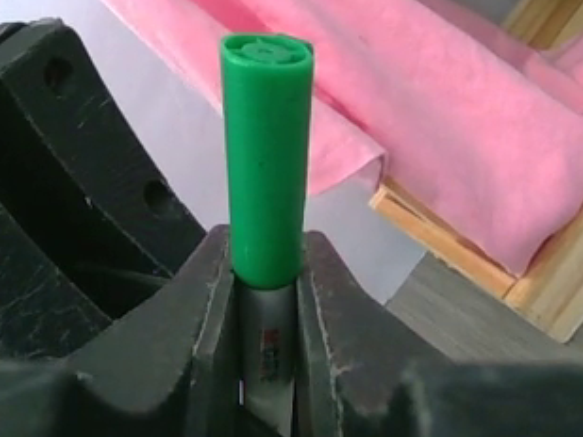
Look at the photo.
Tell me how far into the scene the spot at x=512, y=258 sits, measured from the camera.
a. 45.9cm
b. 28.2cm
a
Give me the depth of the spot at x=534, y=25.
a. 66.4cm
b. 105.1cm
a
Work out how far the spot at x=25, y=183 is from the spot at x=534, y=25.
a. 115.5cm
b. 218.2cm
c. 61.1cm
c
How much more remote from the camera is the spot at x=174, y=155 than the spot at x=114, y=129?
a. 148.4cm
b. 47.7cm
c. 84.2cm
d. 261.7cm
b
Between the spot at x=114, y=129 and the spot at x=512, y=258, what's the distance?
a. 56.9cm
b. 35.8cm
c. 22.4cm
b
Compared with the spot at x=549, y=25, is the spot at x=25, y=183 closer to the camera?
a. No
b. Yes
b
the depth at the spot at x=338, y=23?
a. 39.7cm
b. 63.4cm
a
